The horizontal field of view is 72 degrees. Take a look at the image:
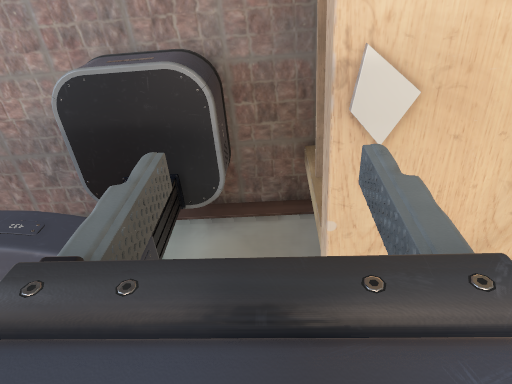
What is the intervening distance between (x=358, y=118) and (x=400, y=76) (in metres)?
0.051

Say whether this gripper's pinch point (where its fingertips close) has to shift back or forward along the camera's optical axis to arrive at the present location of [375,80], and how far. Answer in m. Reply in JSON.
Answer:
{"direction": "forward", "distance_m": 0.154}

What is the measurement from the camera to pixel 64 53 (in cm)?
116.9

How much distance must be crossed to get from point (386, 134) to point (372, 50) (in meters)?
0.083

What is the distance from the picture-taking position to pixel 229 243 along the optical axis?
49.89 inches

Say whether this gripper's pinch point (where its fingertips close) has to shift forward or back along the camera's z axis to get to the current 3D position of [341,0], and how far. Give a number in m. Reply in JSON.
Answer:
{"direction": "forward", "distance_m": 0.128}

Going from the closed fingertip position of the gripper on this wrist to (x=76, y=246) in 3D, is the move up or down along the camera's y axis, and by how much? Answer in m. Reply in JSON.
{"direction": "down", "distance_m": 0.028}

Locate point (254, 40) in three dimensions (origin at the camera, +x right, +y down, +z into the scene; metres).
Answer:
(-0.005, -0.489, 1.128)

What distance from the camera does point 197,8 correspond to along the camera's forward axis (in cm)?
108.4

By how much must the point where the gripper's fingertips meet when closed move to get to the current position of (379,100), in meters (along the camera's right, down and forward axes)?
(0.112, -0.074, 0.163)

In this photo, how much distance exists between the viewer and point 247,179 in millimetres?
1407

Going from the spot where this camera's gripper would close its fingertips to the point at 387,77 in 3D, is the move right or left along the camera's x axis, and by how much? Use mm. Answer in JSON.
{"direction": "right", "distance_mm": 115}

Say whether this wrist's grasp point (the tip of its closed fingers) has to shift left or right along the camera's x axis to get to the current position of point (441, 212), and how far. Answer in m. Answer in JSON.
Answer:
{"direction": "right", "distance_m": 0.055}

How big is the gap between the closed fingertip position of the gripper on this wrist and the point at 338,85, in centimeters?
20.2

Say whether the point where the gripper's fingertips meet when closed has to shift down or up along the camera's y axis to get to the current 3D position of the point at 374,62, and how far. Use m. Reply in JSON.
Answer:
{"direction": "up", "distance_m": 0.103}

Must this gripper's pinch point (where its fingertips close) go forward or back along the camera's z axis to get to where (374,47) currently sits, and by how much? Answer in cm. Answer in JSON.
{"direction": "forward", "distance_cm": 14.6}

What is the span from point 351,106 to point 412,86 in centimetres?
5.6

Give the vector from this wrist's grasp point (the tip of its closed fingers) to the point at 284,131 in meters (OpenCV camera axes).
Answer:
(0.102, -0.212, 1.128)

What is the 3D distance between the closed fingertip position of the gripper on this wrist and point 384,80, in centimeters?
21.1

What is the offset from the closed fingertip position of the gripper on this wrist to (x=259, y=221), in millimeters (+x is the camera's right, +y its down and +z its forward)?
(10, 127, 1201)
